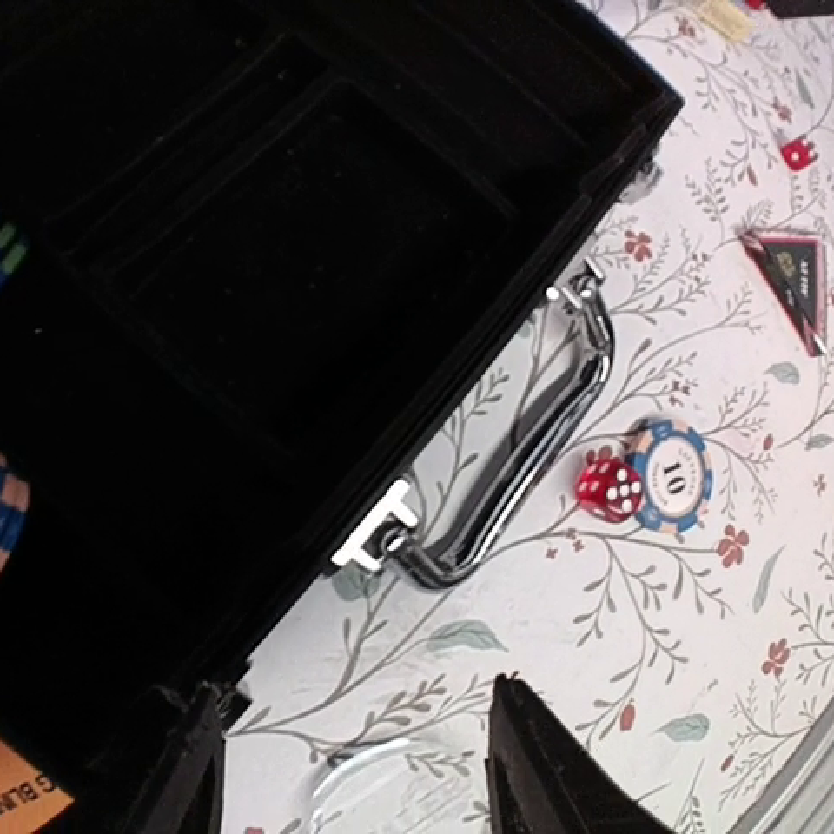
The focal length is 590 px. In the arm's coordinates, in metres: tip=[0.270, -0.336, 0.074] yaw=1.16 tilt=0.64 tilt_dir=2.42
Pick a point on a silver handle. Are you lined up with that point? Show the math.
Silver handle: at (435, 569)
Spot straight below the gripper: (302, 630)
Error right in the picture: about 0.032 m
Error up in the picture: about 0.018 m
Picture right, in the arm's axes = (cos(yaw), sin(yaw)) = (cos(1.16), sin(1.16)) = (0.399, 0.917)
Picture up, in the arm's axes = (-sin(yaw), cos(yaw)) = (-0.917, 0.399)
Move = error right * picture right + error up * picture up = 0.032 * (0.399, 0.917) + 0.018 * (-0.917, 0.399) = (-0.004, 0.037) m
Goal = tip + move = (0.270, -0.336) + (-0.004, 0.037) = (0.266, -0.299) m
Length of the move = sqrt((-0.004)^2 + 0.037^2) = 0.037 m
Lined up (within 0.02 m)? 0.037 >= 0.02, so no
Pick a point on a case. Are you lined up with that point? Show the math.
Case: at (296, 209)
Spot straight below the gripper: (302, 630)
Error right in the picture: about -0.004 m
Error up in the picture: about 0.122 m
Picture right, in the arm's axes = (cos(yaw), sin(yaw)) = (cos(1.16), sin(1.16)) = (0.399, 0.917)
Picture up, in the arm's axes = (-sin(yaw), cos(yaw)) = (-0.917, 0.399)
Move = error right * picture right + error up * picture up = -0.004 * (0.399, 0.917) + 0.122 * (-0.917, 0.399) = (-0.113, 0.045) m
Goal = tip + move = (0.270, -0.336) + (-0.113, 0.045) = (0.157, -0.291) m
Length of the move = sqrt((-0.113)^2 + 0.045^2) = 0.122 m
Lined up (within 0.02 m)? 0.122 >= 0.02, so no
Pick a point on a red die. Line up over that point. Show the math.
Red die: at (608, 487)
Spot straight below the gripper: (302, 630)
Error right in the picture: about 0.091 m
Error up in the picture: about 0.040 m
Picture right, in the arm's axes = (cos(yaw), sin(yaw)) = (cos(1.16), sin(1.16)) = (0.399, 0.917)
Picture up, in the arm's axes = (-sin(yaw), cos(yaw)) = (-0.917, 0.399)
Move = error right * picture right + error up * picture up = 0.091 * (0.399, 0.917) + 0.040 * (-0.917, 0.399) = (0.000, 0.099) m
Goal = tip + move = (0.270, -0.336) + (0.000, 0.099) = (0.270, -0.237) m
Length of the move = sqrt(0.000^2 + 0.099^2) = 0.099 m
Already lined up (within 0.02 m)? 0.099 >= 0.02, so no
